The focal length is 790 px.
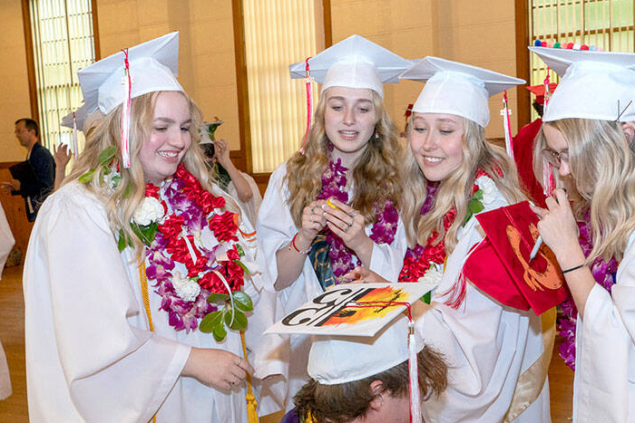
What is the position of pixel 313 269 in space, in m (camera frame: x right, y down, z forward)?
(-0.01, 0.21, 2.79)

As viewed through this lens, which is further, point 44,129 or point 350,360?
point 44,129

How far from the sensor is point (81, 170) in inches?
87.2

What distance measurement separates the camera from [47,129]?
12410 millimetres

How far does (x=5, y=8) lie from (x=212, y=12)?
378cm

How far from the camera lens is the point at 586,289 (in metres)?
1.71

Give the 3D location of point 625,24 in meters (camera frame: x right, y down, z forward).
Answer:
(3.26, -1.97, 8.34)

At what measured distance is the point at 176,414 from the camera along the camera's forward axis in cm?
212

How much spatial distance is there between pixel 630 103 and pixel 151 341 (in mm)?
1305

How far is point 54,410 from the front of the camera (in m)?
2.05

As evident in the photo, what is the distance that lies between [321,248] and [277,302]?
0.25m

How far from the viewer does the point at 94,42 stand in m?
11.7

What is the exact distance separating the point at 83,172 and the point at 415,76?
119cm

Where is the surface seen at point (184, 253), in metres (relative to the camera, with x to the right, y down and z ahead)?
(-0.37, 0.12, 2.22)

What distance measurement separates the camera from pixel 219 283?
7.38 feet

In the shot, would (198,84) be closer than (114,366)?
No

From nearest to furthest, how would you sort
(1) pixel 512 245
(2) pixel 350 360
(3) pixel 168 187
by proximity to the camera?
(2) pixel 350 360
(1) pixel 512 245
(3) pixel 168 187

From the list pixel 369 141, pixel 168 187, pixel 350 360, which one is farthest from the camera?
pixel 369 141

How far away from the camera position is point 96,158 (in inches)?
86.9

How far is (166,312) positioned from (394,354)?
90cm

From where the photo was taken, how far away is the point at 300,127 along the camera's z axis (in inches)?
408

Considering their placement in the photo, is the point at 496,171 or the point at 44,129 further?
the point at 44,129

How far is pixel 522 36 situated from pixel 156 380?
7.63m
